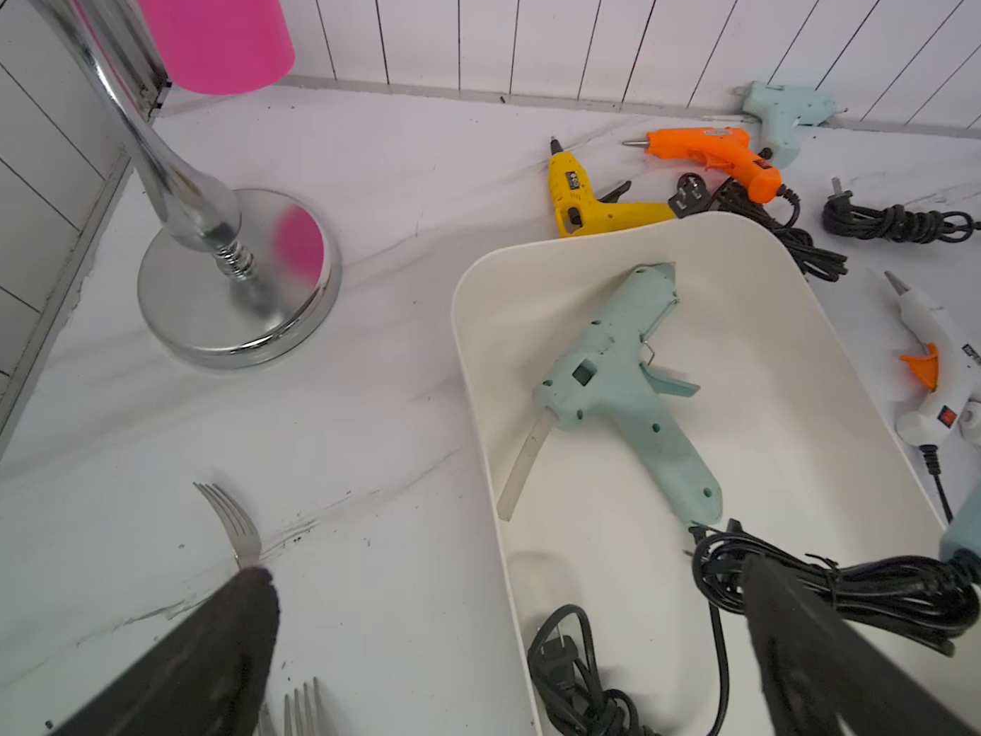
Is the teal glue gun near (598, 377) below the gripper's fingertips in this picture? No.
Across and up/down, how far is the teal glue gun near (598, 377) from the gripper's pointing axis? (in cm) Go 7.6 centimetres to the right and 10.6 centimetres down.
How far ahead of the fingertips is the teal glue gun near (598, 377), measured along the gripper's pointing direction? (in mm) 222 millimetres or so.
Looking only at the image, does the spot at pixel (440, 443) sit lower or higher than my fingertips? In the image, the spot at pixel (440, 443) appears higher than the fingertips.
